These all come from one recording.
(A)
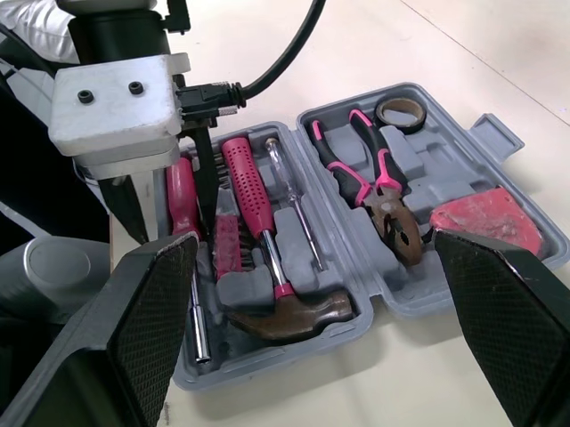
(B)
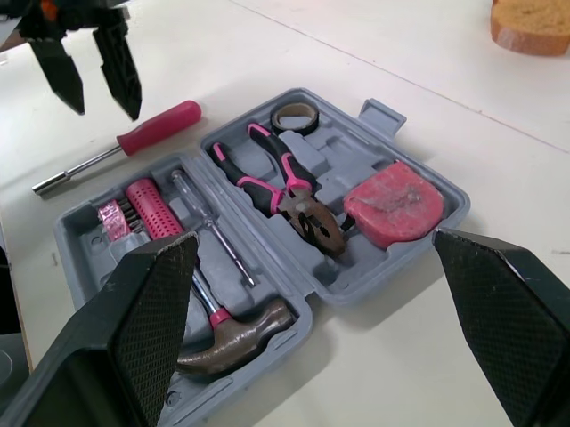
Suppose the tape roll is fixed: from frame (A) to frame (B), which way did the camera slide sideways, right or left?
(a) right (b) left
(a) right

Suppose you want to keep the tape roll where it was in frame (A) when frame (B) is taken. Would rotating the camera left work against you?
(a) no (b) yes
(a) no

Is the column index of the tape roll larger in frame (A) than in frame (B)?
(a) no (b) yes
(b) yes

